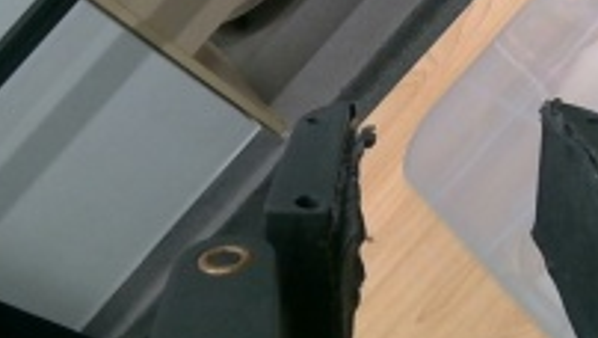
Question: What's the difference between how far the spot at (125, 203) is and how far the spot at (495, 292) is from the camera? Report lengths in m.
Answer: The distance from the camera to the spot at (125, 203) exceeds that to the spot at (495, 292) by 1.15 meters.

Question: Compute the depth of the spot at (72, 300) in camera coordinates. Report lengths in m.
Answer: In this image, the depth of the spot at (72, 300) is roughly 1.63 meters.

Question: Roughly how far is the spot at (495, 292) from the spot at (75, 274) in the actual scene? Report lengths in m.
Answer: The spot at (495, 292) and the spot at (75, 274) are 1.36 meters apart.

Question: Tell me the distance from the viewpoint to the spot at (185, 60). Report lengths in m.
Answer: The spot at (185, 60) is at a depth of 1.45 meters.

